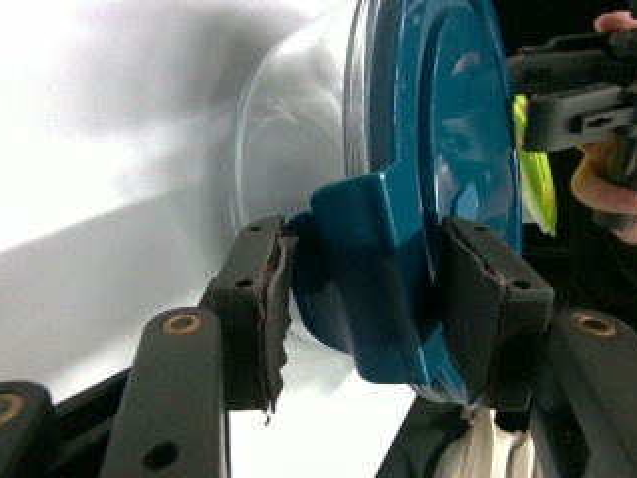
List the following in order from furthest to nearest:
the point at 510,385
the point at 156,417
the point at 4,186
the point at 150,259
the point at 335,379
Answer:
the point at 335,379 → the point at 150,259 → the point at 4,186 → the point at 510,385 → the point at 156,417

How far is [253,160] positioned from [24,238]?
0.240 feet

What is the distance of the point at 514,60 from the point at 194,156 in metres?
0.19

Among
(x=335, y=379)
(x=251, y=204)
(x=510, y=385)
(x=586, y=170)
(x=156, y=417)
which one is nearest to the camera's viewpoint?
(x=156, y=417)

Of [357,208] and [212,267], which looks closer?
[357,208]

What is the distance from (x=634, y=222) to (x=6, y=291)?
33.9cm

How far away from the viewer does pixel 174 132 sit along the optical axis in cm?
14.3

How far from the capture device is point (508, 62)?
0.24m

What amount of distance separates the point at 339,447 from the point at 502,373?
0.390ft

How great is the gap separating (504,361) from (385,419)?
0.470ft

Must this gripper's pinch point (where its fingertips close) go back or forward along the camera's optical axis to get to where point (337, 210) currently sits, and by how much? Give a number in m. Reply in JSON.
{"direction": "back", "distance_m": 0.020}

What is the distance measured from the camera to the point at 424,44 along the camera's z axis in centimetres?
10.7

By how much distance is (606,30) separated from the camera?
0.26 metres

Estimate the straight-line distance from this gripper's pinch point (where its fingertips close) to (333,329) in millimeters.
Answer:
19

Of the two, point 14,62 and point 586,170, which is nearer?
point 14,62

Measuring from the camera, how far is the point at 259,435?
144 millimetres

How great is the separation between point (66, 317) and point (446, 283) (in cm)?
9.2

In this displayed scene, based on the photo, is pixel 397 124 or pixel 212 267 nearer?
pixel 397 124

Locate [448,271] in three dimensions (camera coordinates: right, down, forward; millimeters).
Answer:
(28, 7, 94)

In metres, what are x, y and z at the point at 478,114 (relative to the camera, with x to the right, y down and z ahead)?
(0.060, -0.046, 0.159)

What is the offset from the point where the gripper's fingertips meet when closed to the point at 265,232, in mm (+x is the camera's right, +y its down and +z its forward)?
(-23, -8, -14)

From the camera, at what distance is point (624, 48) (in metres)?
0.23

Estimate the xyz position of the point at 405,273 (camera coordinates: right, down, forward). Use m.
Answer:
(0.019, 0.007, 0.092)

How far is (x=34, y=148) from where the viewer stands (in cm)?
10.8

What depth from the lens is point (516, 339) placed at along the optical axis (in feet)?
0.23

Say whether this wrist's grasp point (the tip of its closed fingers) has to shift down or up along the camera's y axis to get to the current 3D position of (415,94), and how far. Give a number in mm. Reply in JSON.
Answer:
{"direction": "up", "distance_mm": 40}

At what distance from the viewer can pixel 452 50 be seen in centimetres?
12.9
